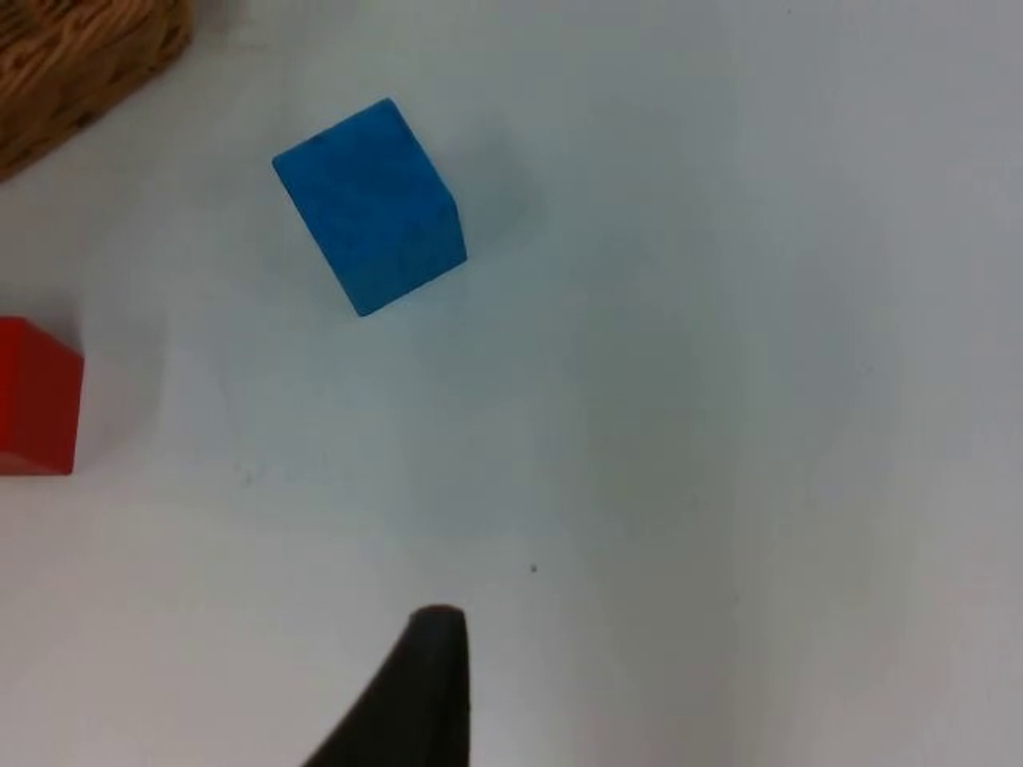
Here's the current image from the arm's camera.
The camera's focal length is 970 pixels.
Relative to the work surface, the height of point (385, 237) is 5 centimeters.
